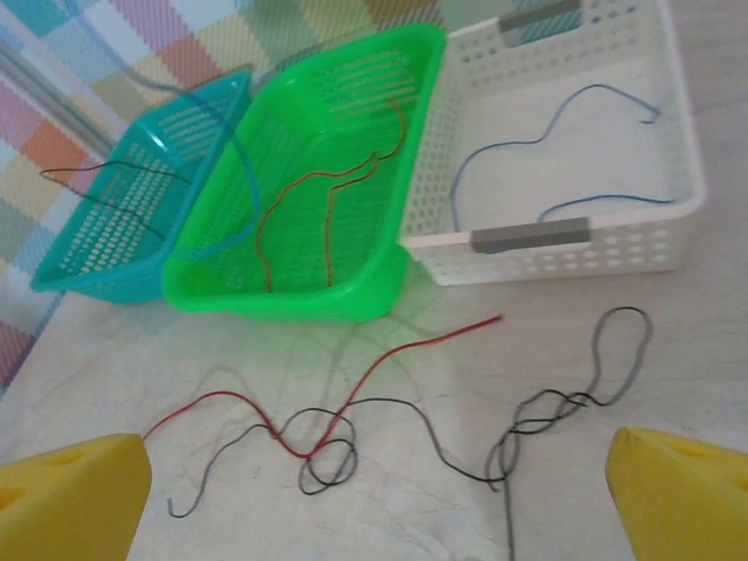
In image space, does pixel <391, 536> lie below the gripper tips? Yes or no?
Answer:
yes
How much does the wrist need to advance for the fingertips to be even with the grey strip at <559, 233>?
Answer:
~22.0 cm
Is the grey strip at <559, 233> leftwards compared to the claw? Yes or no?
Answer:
no
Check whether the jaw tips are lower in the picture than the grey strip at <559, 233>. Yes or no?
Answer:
yes
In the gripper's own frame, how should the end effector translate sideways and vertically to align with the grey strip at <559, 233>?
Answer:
right: 12.4 cm; down: 3.3 cm
